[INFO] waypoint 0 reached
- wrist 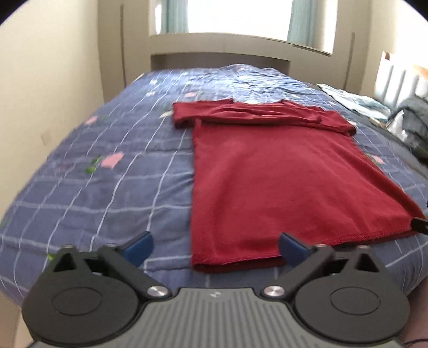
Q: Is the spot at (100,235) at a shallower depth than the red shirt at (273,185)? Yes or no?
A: Yes
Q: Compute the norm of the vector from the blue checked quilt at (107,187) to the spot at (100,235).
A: 9.0 centimeters
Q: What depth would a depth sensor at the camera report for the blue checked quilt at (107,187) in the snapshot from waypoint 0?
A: 27.0 centimeters
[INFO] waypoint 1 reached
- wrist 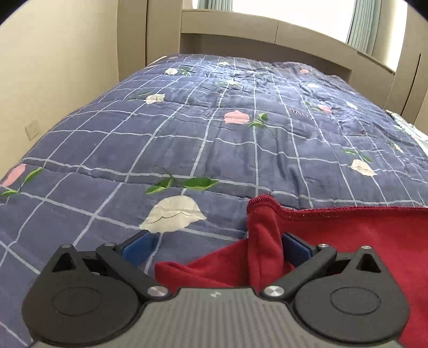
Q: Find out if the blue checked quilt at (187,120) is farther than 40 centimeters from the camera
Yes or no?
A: No
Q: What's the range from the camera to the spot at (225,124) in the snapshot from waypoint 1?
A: 28.6 centimeters
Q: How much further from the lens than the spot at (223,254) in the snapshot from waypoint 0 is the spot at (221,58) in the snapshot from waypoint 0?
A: 149.9 centimeters
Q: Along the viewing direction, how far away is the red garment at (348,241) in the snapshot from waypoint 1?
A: 13.8 centimeters
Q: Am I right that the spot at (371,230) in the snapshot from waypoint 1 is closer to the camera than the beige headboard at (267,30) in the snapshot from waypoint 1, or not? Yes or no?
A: Yes
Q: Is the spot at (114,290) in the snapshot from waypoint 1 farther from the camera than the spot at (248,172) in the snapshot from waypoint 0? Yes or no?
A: No
